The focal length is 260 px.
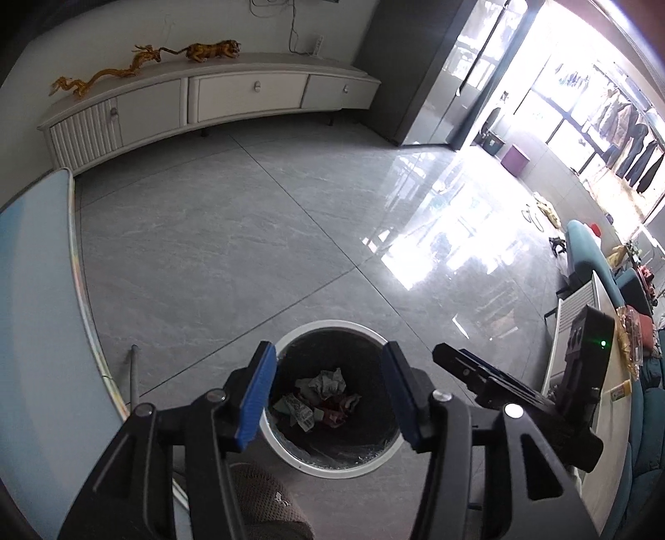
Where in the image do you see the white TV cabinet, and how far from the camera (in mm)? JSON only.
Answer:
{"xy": [200, 96], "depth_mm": 740}

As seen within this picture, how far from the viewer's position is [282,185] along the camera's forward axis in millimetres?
960

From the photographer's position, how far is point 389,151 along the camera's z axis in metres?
1.44

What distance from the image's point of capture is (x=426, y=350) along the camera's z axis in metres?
0.75

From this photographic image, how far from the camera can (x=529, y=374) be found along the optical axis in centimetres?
84.3

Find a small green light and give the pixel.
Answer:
[603, 343]

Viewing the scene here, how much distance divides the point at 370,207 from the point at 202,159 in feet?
2.51

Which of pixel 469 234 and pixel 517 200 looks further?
pixel 517 200

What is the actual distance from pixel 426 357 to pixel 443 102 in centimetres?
163.2

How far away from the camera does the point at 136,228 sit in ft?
2.15

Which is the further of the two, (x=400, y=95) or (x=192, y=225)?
(x=400, y=95)

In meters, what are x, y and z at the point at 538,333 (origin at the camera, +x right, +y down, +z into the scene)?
(1.117, 0.288, 1.007)

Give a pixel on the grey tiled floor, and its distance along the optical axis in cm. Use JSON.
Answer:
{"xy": [233, 233], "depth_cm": 76.8}

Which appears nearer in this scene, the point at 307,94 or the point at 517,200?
the point at 307,94

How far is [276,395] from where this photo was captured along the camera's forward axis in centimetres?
47.7

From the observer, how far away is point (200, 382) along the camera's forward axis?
1.683ft

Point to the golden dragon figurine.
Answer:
[108,72]

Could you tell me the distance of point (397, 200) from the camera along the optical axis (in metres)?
1.15

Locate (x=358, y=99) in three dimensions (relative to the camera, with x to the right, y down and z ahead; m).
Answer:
(0.184, -1.129, 1.300)

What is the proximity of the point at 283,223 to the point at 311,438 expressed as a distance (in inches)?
26.21

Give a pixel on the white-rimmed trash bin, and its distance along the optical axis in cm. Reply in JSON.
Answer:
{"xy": [291, 455], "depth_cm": 27.7}

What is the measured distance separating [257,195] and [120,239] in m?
0.53
